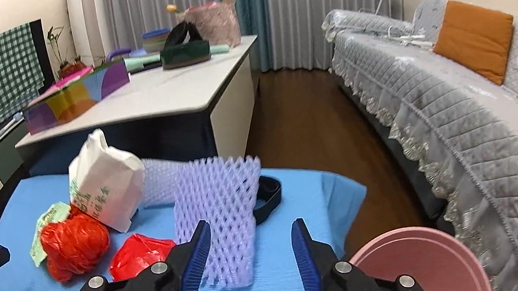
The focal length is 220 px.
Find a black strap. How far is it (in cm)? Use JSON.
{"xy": [269, 195], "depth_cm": 24.5}
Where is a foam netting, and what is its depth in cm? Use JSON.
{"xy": [218, 214], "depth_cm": 21.5}
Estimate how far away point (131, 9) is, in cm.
151.4
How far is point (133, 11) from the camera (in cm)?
153.3
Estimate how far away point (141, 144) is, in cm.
30.1
